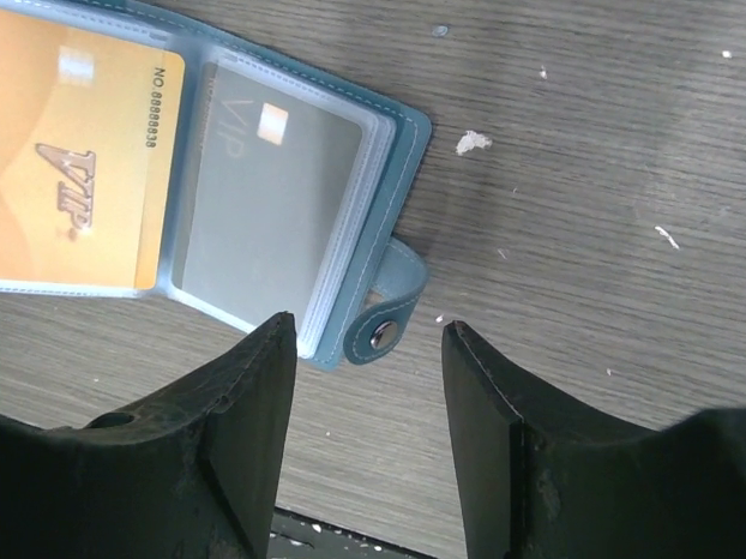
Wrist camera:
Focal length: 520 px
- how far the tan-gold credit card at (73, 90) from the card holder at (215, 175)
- around 4.6 centimeters
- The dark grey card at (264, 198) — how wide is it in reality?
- around 5.3 centimeters
